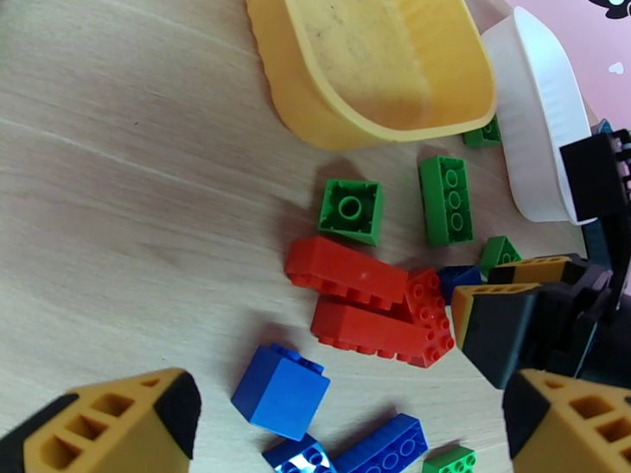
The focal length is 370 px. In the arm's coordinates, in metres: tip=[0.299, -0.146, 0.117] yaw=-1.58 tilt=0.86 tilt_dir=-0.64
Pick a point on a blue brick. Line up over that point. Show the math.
Blue brick: pixel (282, 387)
Going straight down, the gripper lands at: (234, 338)
Offset right in the image ≈ 0.013 m
Offset up in the image ≈ -0.021 m
Image right, in the arm's axes = (cos(yaw), sin(yaw)) = (cos(-1.58), sin(-1.58)) = (-0.009, -1.000)
Image up, in the arm's axes = (-sin(yaw), cos(yaw)) = (1.000, -0.009)
Move = offset right × image right + offset up × image up = 0.013 × (-0.009, -1.000) + (-0.021) × (1.000, -0.009) = (-0.021, -0.013) m
Goal = tip + move = (0.299, -0.146) + (-0.021, -0.013) = (0.278, -0.159) m
Distance to move = √((-0.021)² + (-0.013)²) = 0.025 m
Lined up before moving (within 0.02 m)? 0.025 ≥ 0.02, so no
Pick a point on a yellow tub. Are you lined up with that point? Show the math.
Yellow tub: pixel (372, 53)
Going straight down, the gripper lands at: (234, 338)
Offset right in the image ≈ 0.088 m
Offset up in the image ≈ 0.201 m
Image right, in the arm's axes = (cos(yaw), sin(yaw)) = (cos(-1.58), sin(-1.58)) = (-0.009, -1.000)
Image up, in the arm's axes = (-sin(yaw), cos(yaw)) = (1.000, -0.009)
Move = offset right × image right + offset up × image up = 0.088 × (-0.009, -1.000) + 0.201 × (1.000, -0.009) = (0.200, -0.090) m
Goal = tip + move = (0.299, -0.146) + (0.200, -0.090) = (0.499, -0.236) m
Distance to move = √(0.200² + (-0.090)²) = 0.219 m
Lined up (within 0.02 m)? 0.219 ≥ 0.02, so no
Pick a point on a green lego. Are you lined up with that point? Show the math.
Green lego: pixel (442, 174)
Going straight down, the gripper lands at: (234, 338)
Offset right in the image ≈ 0.139 m
Offset up in the image ≈ 0.108 m
Image right, in the arm's axes = (cos(yaw), sin(yaw)) = (cos(-1.58), sin(-1.58)) = (-0.009, -1.000)
Image up, in the arm's axes = (-sin(yaw), cos(yaw)) = (1.000, -0.009)
Move = offset right × image right + offset up × image up = 0.139 × (-0.009, -1.000) + 0.108 × (1.000, -0.009) = (0.107, -0.140) m
Goal = tip + move = (0.299, -0.146) + (0.107, -0.140) = (0.406, -0.286) m
Distance to move = √(0.107² + (-0.140)²) = 0.176 m
Lined up (within 0.02 m)? 0.176 ≥ 0.02, so no
